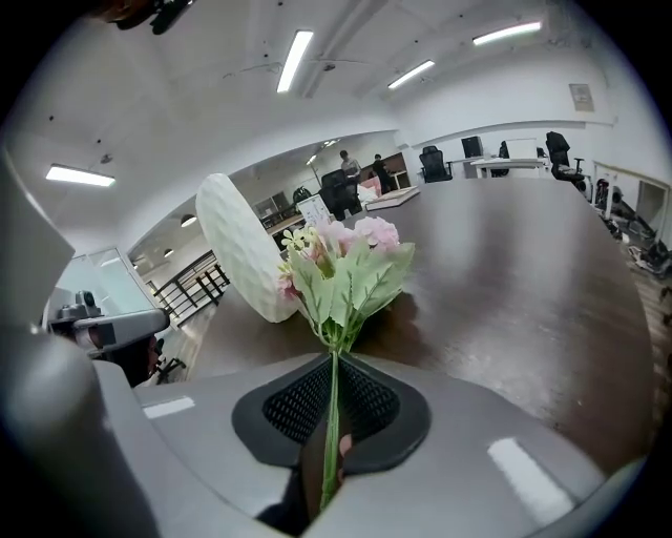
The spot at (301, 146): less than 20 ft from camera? yes
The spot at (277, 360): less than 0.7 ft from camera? yes
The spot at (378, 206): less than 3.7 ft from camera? yes
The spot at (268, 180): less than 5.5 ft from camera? no
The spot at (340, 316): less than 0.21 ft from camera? no
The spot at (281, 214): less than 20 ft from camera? yes
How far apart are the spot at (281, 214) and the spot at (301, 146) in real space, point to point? about 5 ft
